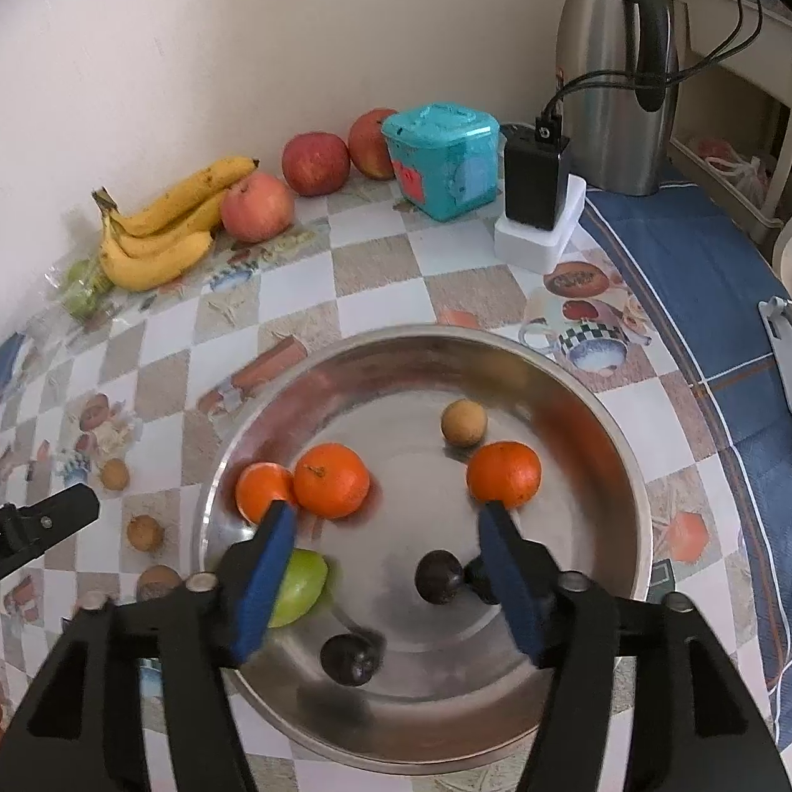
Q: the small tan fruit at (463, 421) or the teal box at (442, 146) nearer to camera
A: small tan fruit
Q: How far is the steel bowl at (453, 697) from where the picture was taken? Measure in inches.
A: 6.0
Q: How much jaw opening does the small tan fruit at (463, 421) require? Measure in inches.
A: 1.0
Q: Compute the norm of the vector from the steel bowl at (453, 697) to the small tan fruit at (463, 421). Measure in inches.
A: 5.8
